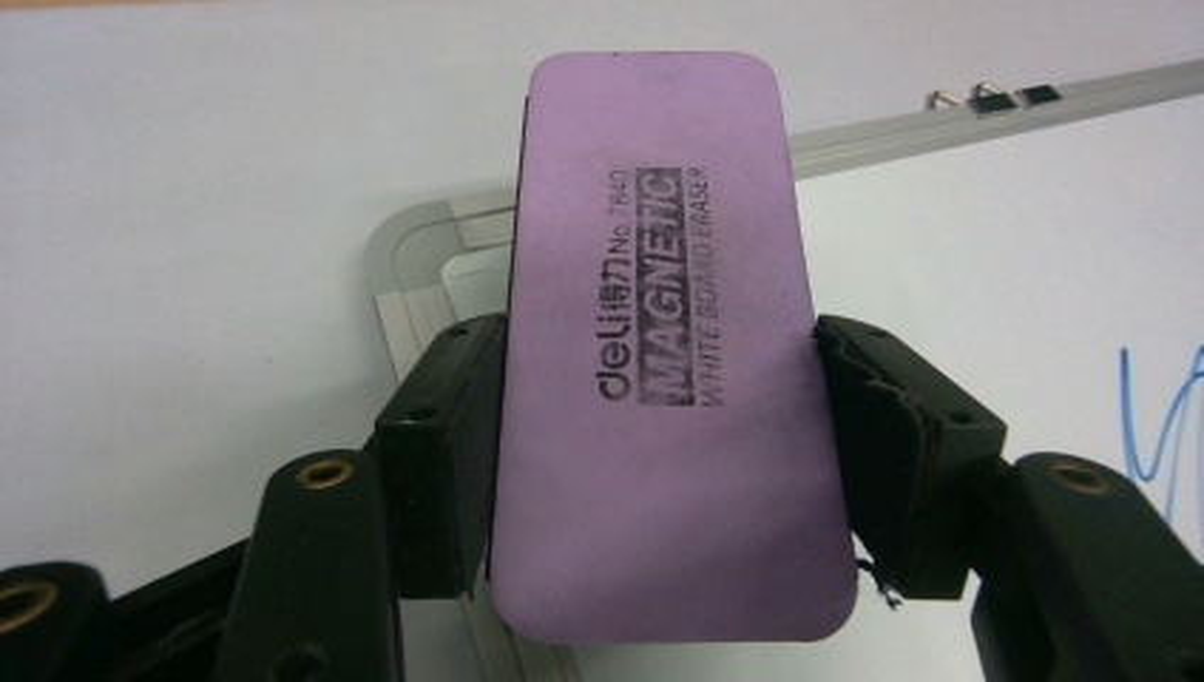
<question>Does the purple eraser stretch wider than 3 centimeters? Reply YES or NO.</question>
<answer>YES</answer>
